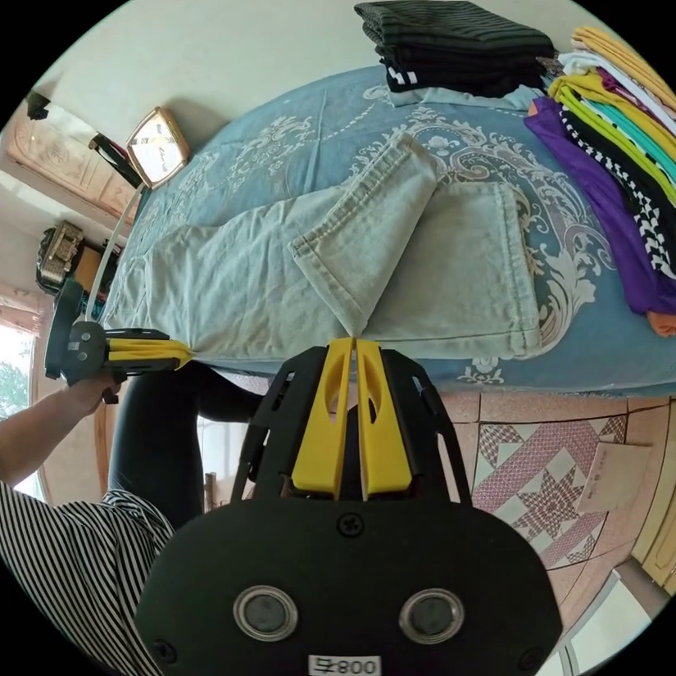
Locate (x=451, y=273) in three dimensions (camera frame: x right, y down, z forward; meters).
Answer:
(0.123, -0.072, 0.230)

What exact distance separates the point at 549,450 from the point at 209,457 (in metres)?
1.629

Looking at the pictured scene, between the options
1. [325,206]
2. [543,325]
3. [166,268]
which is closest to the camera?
[543,325]

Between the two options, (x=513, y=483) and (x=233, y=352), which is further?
(x=513, y=483)

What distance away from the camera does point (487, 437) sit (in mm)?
662

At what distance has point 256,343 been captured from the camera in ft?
1.039

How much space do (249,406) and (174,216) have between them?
2.330 ft

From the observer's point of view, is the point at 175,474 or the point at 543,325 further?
the point at 175,474

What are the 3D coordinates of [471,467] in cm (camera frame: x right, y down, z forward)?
(47.2, 45.9, 65.9)

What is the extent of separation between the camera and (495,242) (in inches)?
8.54

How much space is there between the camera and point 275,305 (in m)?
0.311

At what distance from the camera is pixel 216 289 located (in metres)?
0.376

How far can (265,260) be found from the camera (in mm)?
335

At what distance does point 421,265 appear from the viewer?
24.5cm

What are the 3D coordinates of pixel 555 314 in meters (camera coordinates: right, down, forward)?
(0.236, -0.030, 0.183)

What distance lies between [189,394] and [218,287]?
0.286 metres

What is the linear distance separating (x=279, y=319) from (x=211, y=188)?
597 mm

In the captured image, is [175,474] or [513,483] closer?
[175,474]

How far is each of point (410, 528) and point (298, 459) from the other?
38 millimetres

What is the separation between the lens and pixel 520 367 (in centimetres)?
21.4

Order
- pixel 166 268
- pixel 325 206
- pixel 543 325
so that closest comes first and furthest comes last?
pixel 543 325, pixel 325 206, pixel 166 268

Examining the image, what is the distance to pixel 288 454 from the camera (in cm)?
6.5

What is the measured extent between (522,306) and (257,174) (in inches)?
23.55
